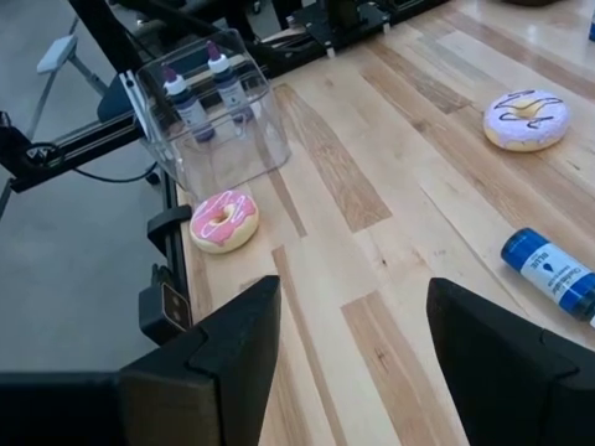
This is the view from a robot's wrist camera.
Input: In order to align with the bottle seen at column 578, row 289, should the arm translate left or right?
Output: right
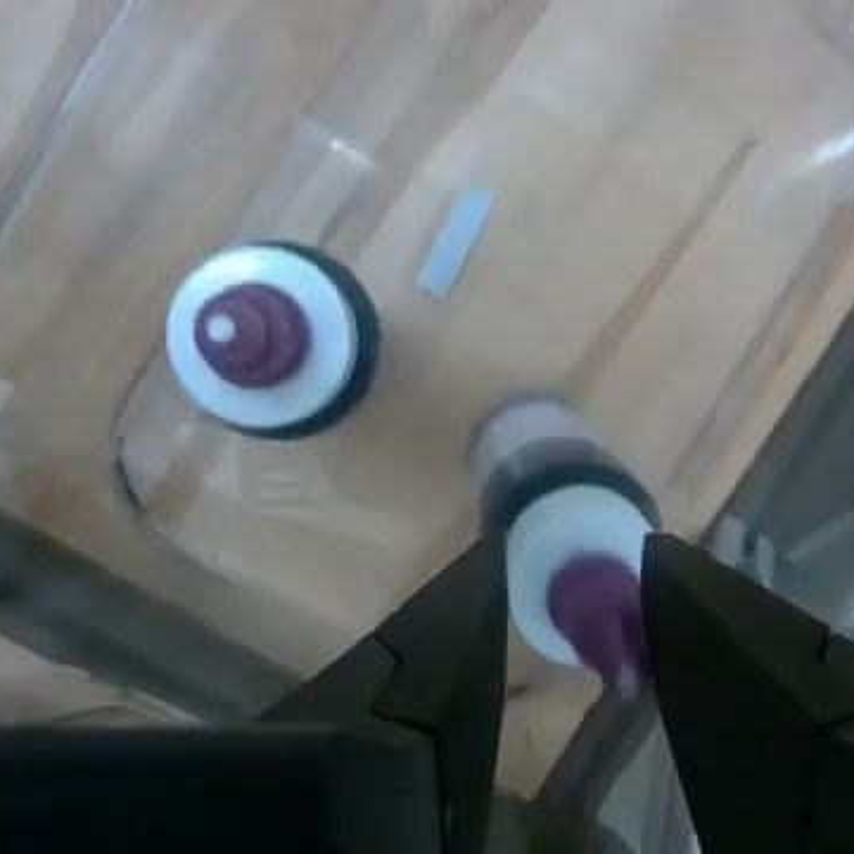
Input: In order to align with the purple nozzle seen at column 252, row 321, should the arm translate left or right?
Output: left
